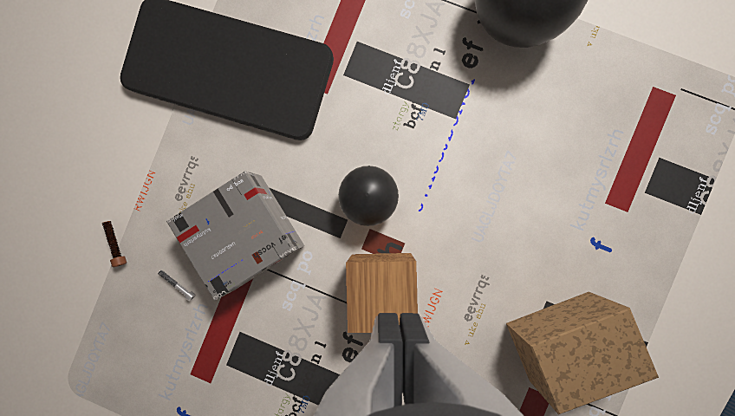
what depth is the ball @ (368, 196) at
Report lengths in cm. 22.0 centimetres
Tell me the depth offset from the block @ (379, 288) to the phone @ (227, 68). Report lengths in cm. 4.0 centimetres
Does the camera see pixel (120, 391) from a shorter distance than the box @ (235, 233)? No
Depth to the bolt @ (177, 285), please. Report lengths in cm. 26.0 centimetres
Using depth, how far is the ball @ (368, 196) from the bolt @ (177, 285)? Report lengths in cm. 15.7 centimetres
